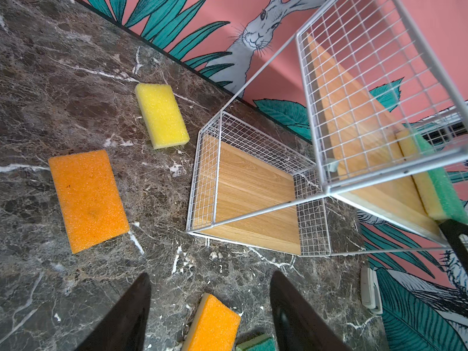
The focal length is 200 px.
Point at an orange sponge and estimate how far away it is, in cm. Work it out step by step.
Pixel: (94, 217)
Edges: (78, 153), (101, 241)
Size in the image = √((101 - 78)² + (241 - 153)²) = 91 px
Actual size ≈ 11.5 cm
Distance = focal length × actual size / size in the image = 200 × 11.5 / 91 = 25.3 cm
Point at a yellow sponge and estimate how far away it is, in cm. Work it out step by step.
Pixel: (168, 134)
Edges: (151, 84), (172, 146)
Size in the image = √((172 - 151)² + (146 - 84)²) = 65 px
Actual size ≈ 11.7 cm
Distance = focal length × actual size / size in the image = 200 × 11.7 / 65 = 36.0 cm
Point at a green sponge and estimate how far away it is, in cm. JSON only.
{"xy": [258, 340], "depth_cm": 33.4}
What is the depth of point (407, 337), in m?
0.584
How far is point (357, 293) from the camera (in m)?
0.556
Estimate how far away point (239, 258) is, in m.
0.382
